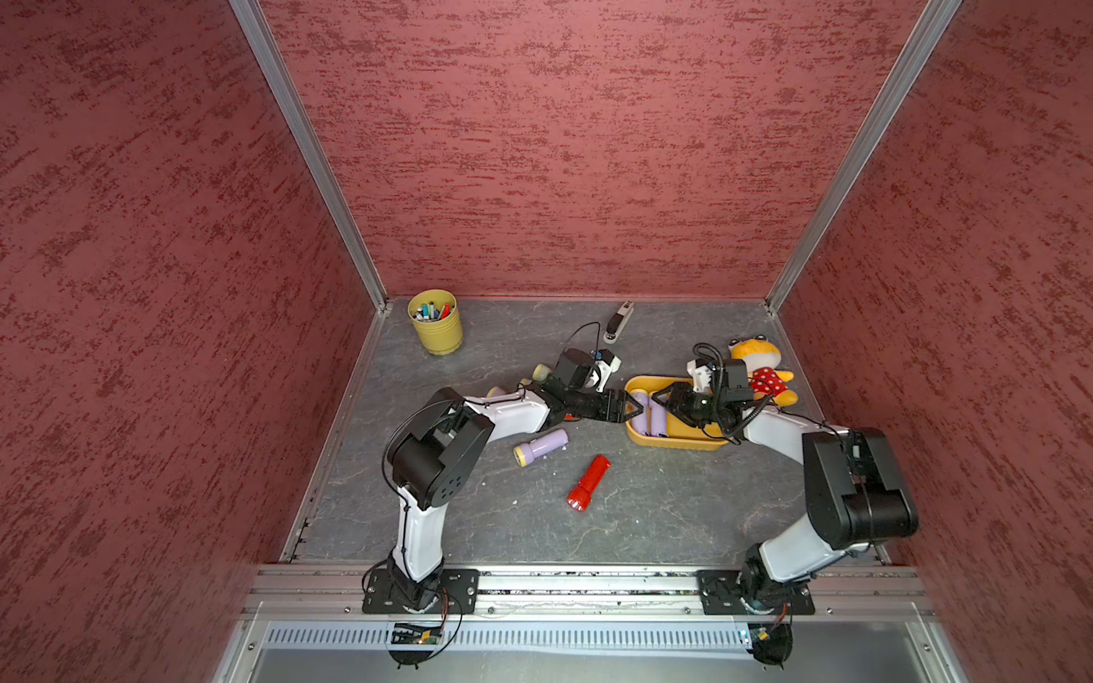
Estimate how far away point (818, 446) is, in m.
0.493
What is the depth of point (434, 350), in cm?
106.7
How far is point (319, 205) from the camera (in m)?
0.969
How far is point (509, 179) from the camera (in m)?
0.962
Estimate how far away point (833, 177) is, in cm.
96.2
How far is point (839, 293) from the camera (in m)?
0.992
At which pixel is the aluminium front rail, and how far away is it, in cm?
(872, 596), 76.9 cm
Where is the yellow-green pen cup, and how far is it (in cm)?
(434, 312), 106.5 cm
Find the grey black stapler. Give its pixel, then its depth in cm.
(614, 325), 111.5 cm
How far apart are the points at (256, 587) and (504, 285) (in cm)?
87.4
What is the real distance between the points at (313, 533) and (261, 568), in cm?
9.6
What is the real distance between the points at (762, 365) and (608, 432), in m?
0.417
